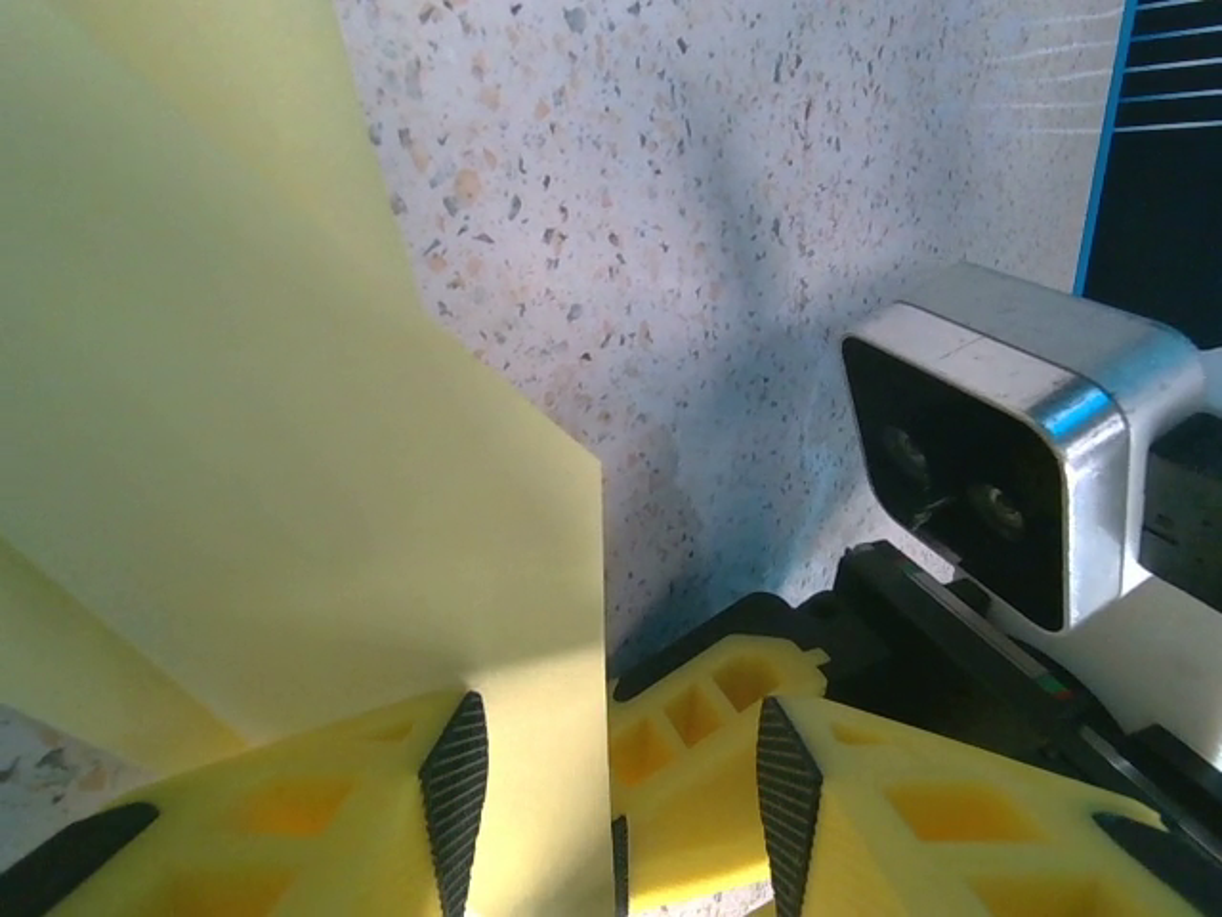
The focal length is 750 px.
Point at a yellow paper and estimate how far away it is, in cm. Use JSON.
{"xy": [260, 469], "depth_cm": 8.1}
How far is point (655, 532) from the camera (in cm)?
15.4
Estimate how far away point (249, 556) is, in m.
0.08
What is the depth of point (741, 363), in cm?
16.7
